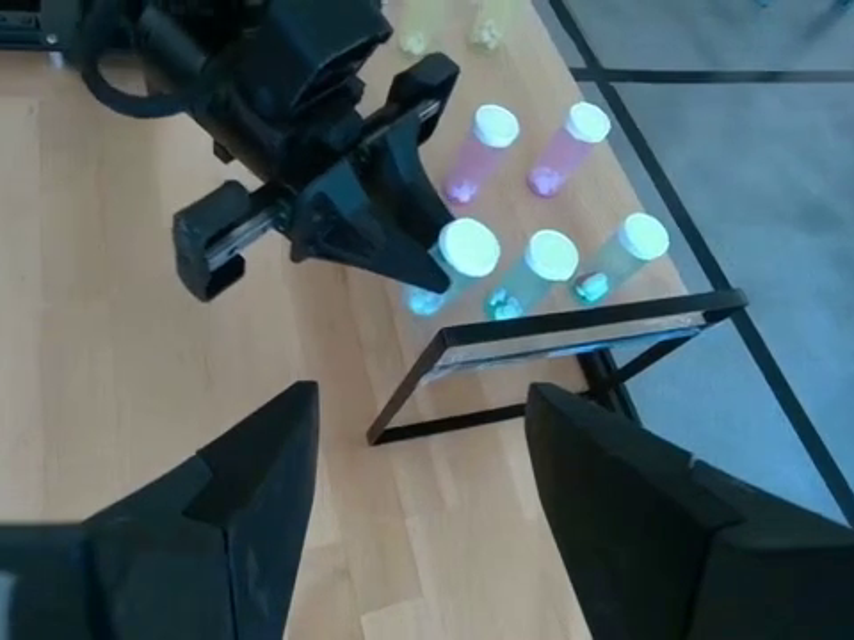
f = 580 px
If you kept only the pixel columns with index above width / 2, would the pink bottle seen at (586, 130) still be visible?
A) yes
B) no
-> A
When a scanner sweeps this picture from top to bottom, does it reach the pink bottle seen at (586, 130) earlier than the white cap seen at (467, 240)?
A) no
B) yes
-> B
